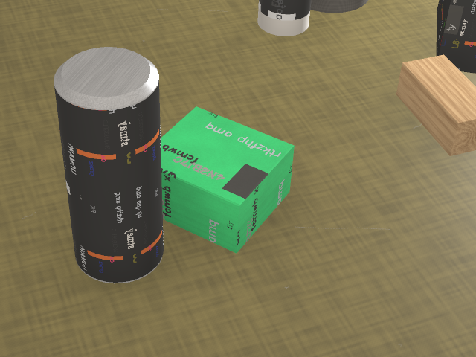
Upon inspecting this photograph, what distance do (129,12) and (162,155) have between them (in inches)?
9.73

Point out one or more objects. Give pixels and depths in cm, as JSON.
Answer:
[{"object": "box", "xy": [222, 177], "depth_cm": 52.4}, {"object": "can", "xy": [112, 161], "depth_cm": 44.6}]

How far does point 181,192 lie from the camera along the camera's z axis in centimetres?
52.7

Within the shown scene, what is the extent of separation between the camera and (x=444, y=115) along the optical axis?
23.94 inches

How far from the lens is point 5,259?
0.52 meters

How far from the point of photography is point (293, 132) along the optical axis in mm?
627

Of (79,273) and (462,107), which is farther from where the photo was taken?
(462,107)

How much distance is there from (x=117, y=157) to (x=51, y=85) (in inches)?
9.30

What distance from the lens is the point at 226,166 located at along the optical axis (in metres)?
0.53

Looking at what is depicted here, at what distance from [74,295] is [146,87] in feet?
0.46

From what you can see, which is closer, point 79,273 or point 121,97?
point 121,97

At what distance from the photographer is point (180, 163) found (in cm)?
53.2

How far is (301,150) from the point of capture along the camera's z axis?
2.006ft

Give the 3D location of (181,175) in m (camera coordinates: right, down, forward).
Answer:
(-0.034, -0.002, 0.524)

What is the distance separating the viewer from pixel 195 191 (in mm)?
520

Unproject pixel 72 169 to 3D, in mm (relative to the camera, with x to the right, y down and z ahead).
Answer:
(-87, -5, 459)

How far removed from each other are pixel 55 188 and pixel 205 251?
0.11 meters

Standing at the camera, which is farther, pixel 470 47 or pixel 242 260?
pixel 470 47
